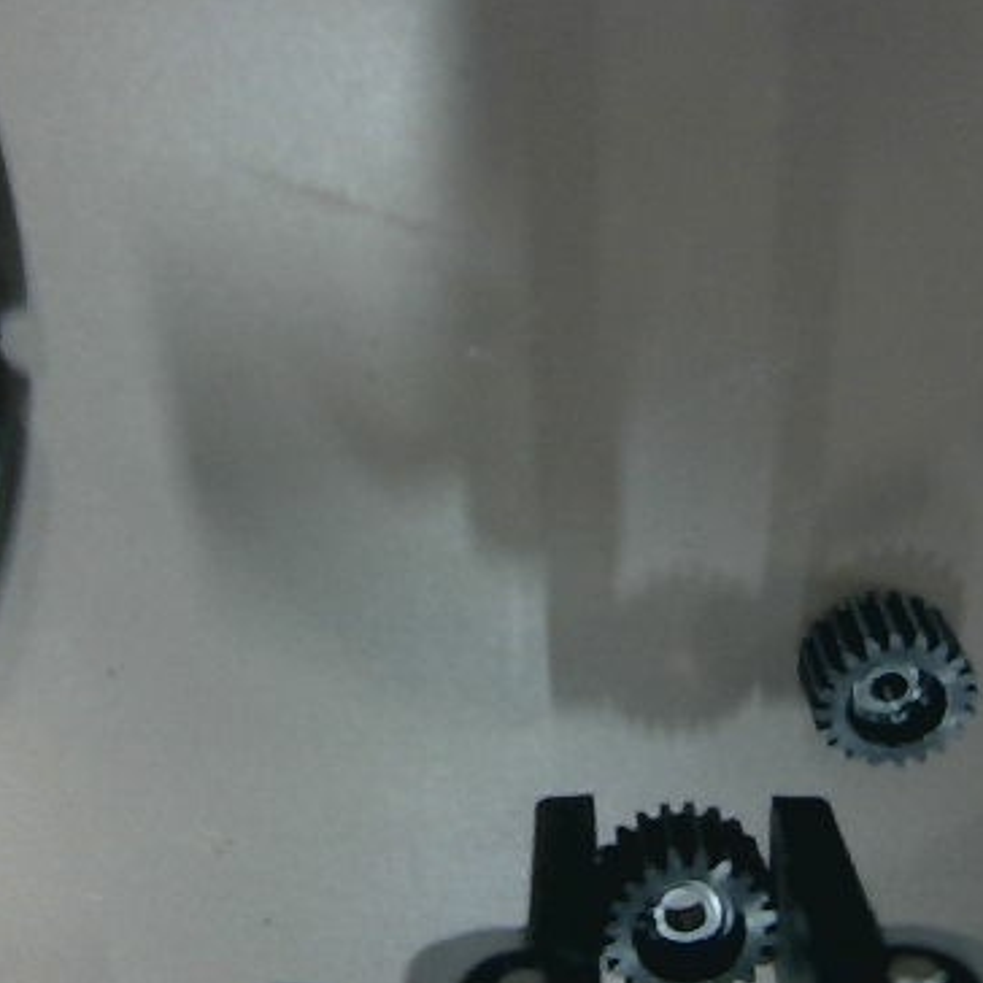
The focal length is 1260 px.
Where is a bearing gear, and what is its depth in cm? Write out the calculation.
Pixel: (887, 676)
Endpoints: (843, 603), (926, 755)
Size in pixels = √((926 − 843)² + (755 − 603)²) = 173 px
Physical size ≈ 2.4 cm
Distance = focal length × physical size / size in pixels = 1260 × 2.4 / 173 = 17.5 cm
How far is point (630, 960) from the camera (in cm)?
14.9
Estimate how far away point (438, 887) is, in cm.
19.5
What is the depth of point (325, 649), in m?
0.173
